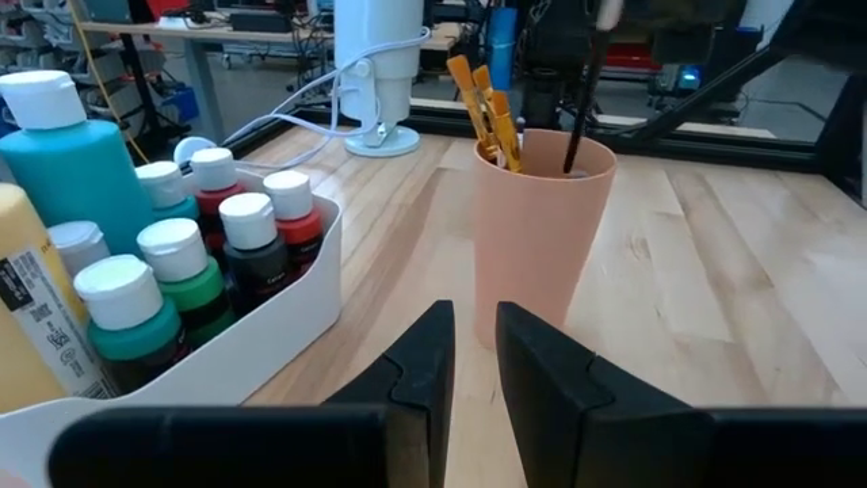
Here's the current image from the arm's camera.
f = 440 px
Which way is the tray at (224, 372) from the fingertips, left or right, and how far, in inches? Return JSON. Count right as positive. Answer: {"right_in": -4.7}
